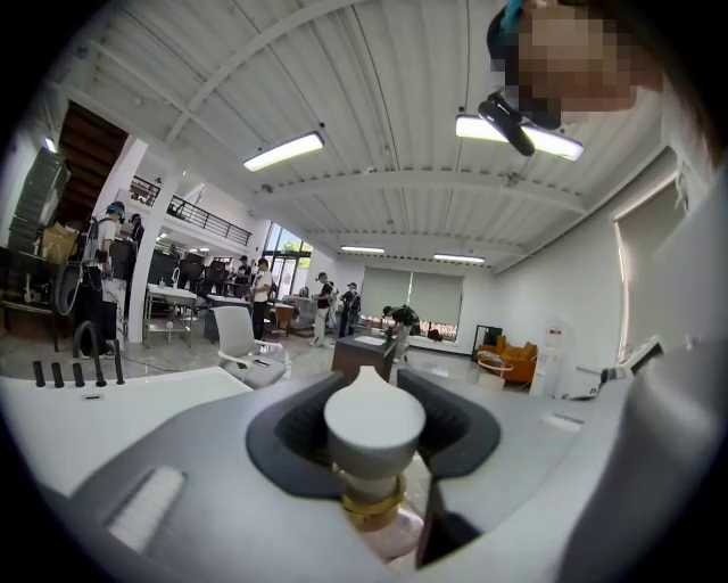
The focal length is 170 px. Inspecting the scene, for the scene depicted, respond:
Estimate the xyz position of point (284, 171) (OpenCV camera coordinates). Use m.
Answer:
(-1.257, -1.795, 2.157)

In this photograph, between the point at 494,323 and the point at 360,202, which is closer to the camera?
the point at 360,202

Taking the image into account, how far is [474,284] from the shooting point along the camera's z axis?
4.448 m

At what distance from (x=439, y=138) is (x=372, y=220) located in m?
2.188

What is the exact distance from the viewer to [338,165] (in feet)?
6.549

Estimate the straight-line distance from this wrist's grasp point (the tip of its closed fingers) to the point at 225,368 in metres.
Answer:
1.491

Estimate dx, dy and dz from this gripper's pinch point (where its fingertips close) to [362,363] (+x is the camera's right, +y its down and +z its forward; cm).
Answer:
(-5.5, 58.5, 129.4)

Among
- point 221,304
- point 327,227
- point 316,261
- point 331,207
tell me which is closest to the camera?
point 221,304

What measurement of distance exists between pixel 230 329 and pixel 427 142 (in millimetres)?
2556

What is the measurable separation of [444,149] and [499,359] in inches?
153.80

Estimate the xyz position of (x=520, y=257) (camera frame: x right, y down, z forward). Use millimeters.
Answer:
(3588, -746, 3228)

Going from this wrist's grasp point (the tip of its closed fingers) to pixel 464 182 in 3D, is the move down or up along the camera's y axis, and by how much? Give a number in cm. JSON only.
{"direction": "up", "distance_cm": 131.1}

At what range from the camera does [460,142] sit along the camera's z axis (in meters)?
1.318

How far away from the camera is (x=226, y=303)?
2478 millimetres

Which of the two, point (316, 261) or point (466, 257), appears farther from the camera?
point (316, 261)

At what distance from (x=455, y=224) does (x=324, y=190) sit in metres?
2.397

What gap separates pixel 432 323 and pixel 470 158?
4.073 meters

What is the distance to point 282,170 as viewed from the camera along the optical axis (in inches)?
84.02

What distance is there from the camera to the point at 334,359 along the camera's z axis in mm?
1484

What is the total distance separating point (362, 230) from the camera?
3.985 m

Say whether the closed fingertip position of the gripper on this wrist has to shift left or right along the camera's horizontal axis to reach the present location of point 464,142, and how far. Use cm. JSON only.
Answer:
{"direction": "right", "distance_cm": 98.4}

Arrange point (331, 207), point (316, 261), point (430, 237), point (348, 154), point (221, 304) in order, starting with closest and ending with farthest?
point (348, 154) < point (221, 304) < point (331, 207) < point (430, 237) < point (316, 261)

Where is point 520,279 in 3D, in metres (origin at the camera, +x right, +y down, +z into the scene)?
(3.738, -0.245, 3.396)

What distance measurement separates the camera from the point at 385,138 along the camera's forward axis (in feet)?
4.873

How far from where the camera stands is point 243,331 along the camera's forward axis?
4.297 feet

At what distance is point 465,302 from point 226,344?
16.883ft

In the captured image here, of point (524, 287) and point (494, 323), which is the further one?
point (494, 323)
